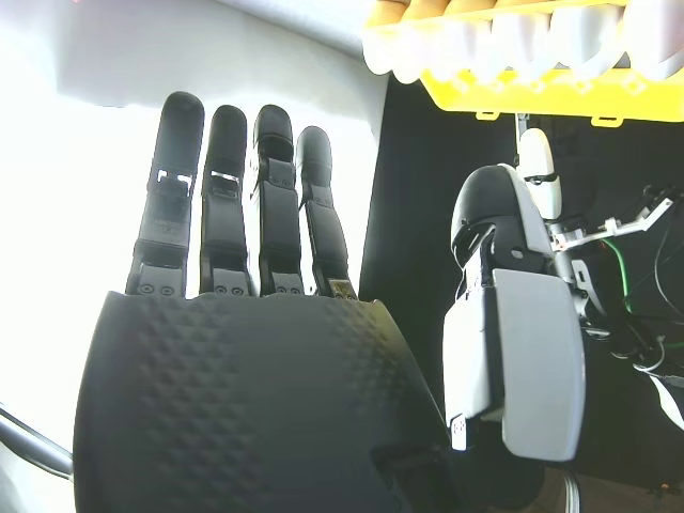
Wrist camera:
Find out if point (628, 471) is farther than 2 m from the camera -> no
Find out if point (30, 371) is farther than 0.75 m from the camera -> no
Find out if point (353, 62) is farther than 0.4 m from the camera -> yes
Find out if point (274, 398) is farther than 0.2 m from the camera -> no
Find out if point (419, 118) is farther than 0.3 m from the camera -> yes
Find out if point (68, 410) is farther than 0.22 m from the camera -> yes
